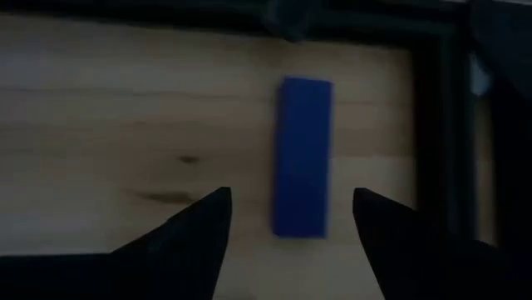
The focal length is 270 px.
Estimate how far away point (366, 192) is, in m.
0.099
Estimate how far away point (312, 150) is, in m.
0.126
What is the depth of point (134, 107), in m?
0.126
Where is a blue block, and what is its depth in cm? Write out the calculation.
Pixel: (305, 97)
Endpoints: (298, 236), (305, 79)
Span in the image = sqrt((305 - 298)^2 + (236 - 79)^2) = 157 px
Actual span ≈ 7.3 cm
Distance = focal length * actual span / span in the image = 270 * 7.3 / 157 = 12.6 cm
